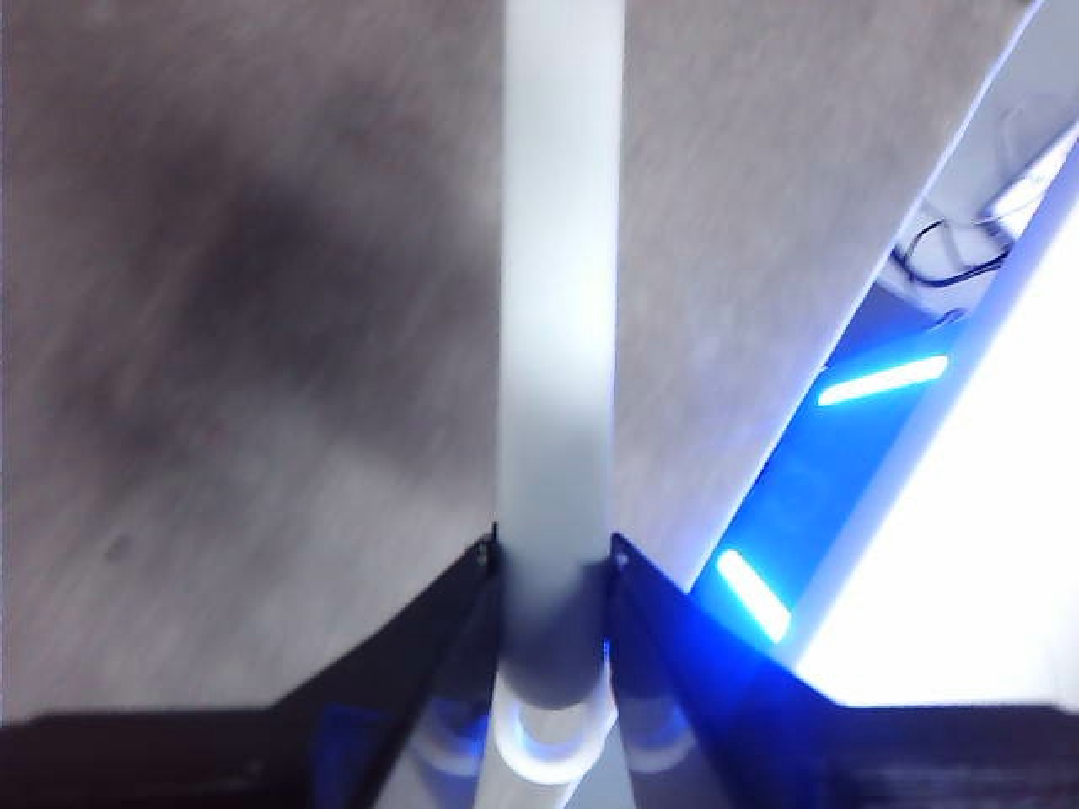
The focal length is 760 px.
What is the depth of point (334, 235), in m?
0.230
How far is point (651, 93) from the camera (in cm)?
23.4
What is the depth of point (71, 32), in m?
0.229
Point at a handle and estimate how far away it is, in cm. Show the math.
Pixel: (557, 337)
Edges: (501, 351), (614, 354)
Apparent span = √((614 − 501)² + (354 − 351)²) = 113 px
True span ≈ 1.6 cm
Distance from the camera = focal length × true span ÷ apparent span = 760 × 1.6 ÷ 113 = 10.8 cm
